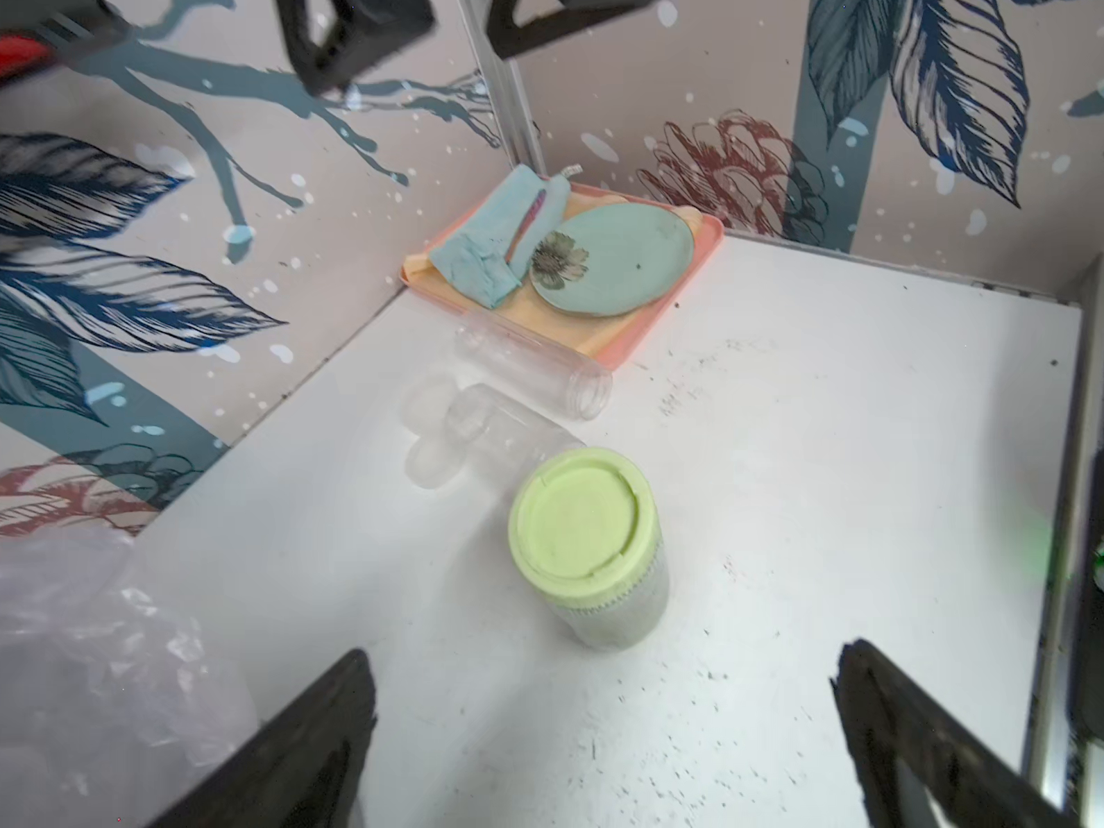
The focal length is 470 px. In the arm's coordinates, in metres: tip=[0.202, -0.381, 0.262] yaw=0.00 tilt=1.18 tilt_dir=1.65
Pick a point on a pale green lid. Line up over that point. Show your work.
Pale green lid: pixel (584, 534)
Where the gripper would land: (672, 774)
Error right in the image ≈ -0.029 m
Error up in the image ≈ 0.086 m
Image right, in the arm's axes = (cos(yaw), sin(yaw)) = (cos(0.00), sin(0.00)) = (1.000, 0.000)
Image up, in the arm's axes = (-sin(yaw), cos(yaw)) = (0.000, 1.000)
Move = error right × image right + error up × image up = -0.029 × (1.000, 0.000) + 0.086 × (0.000, 1.000) = (-0.029, 0.086) m
Goal = tip + move = (0.202, -0.381) + (-0.029, 0.086) = (0.173, -0.295) m
Distance to move = √((-0.029)² + 0.086²) = 0.091 m
Already lined up (within 0.02 m)? 0.091 ≥ 0.02, so no
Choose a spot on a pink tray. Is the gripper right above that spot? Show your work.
Pink tray: pixel (612, 355)
Where the gripper would land: (672, 774)
Error right in the image ≈ -0.028 m
Error up in the image ≈ 0.331 m
Image right, in the arm's axes = (cos(yaw), sin(yaw)) = (cos(0.00), sin(0.00)) = (1.000, 0.000)
Image up, in the arm's axes = (-sin(yaw), cos(yaw)) = (0.000, 1.000)
Move = error right × image right + error up × image up = -0.028 × (1.000, 0.000) + 0.331 × (0.000, 1.000) = (-0.028, 0.331) m
Goal = tip + move = (0.202, -0.381) + (-0.028, 0.331) = (0.174, -0.050) m
Distance to move = √((-0.028)² + 0.331²) = 0.332 m
Lined up (within 0.02 m)? 0.332 ≥ 0.02, so no
